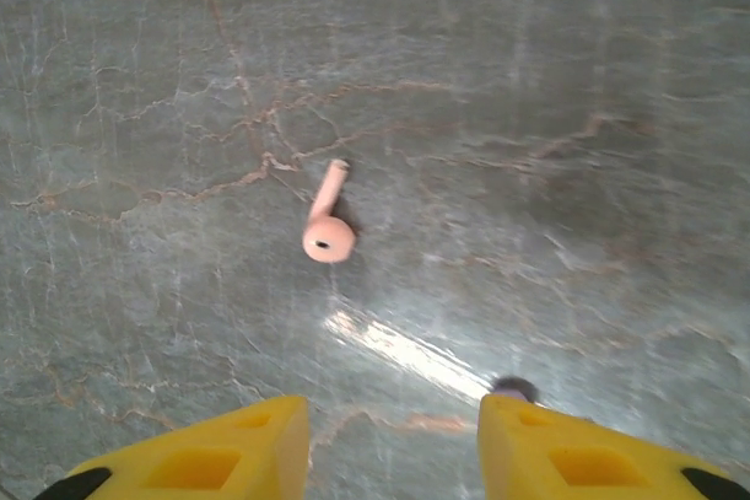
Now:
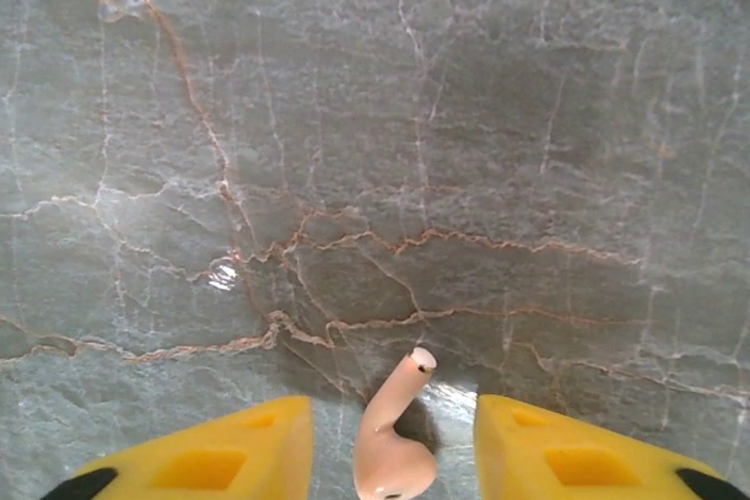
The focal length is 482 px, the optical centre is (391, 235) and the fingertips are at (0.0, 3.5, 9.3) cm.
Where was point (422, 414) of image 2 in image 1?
[347, 208]
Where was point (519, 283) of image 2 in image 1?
[390, 111]
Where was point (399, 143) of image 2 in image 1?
[322, 39]
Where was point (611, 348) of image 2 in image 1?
[444, 144]
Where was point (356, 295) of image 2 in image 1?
[307, 134]
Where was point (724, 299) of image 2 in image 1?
[498, 101]
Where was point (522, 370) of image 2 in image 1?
[398, 167]
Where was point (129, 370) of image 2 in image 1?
[189, 207]
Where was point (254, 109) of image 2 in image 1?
[252, 33]
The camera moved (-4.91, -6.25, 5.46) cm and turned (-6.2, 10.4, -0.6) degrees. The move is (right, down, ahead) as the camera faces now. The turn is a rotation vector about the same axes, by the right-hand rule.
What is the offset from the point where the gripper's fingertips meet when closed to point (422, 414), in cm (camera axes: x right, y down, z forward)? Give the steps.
Match in image 1: (347, 208)
Lens distortion: small
Without the rotation = (347, 208) rotated by (6.2, -10.4, 0.6) degrees = (256, 152)
Disparity in y = 152 − 414 = -262 px
Pixels from centre = 152 − 235 = -83 px
Depth = (focal length × move down − pixels from centre × move ahead) / disparity = (482 × (-6.25) − (-83) × 5.46) / (-262) = (-3012.5 − (-453.18)) / (-262) = -2559.32 / (-262) = 9.8 cm
Right of the camera = (x − centre x) × depth / focal length = (422 − 391) × 9.8 / 482 = 0.6 cm
Down from the camera = (y − centre y) × depth / focal length = (414 − 235) × 9.8 / 482 = 3.6 cm
Offset = (right, down, depth) − fingertips = (0.6, 3.6, 9.8) − (0.0, 3.5, 9.3) = (0.6, 0.1, 0.5) cm
Between the fingers? yes
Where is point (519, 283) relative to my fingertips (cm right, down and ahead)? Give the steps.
Match in image 1: (390, 111)
Lens distortion: small
Without the rotation = (390, 111) rotated by (6.2, -10.4, 0.6) degrees = (301, 50)
Disparity in y = 50 − 283 = -233 px
Pixels from centre = 50 − 235 = -185 px
Depth = (focal length × move down − pixels from centre × move ahead) / disparity = (482 × (-6.25) − (-185) × 5.46) / (-233) = (-3012.5 − (-1010.1)) / (-233) = -2002.4 / (-233) = 8.6 cm
Right of the camera = (x − centre x) × depth / focal length = (519 − 391) × 8.6 / 482 = 2.3 cm
Down from the camera = (y − centre y) × depth / focal length = (283 − 235) × 8.6 / 482 = 0.9 cm
Offset = (right, down, depth) − fingertips = (2.3, 0.9, 8.6) − (0.0, 3.5, 9.3) = (2.3, -2.6, -0.7) cm
Between the fingers? no
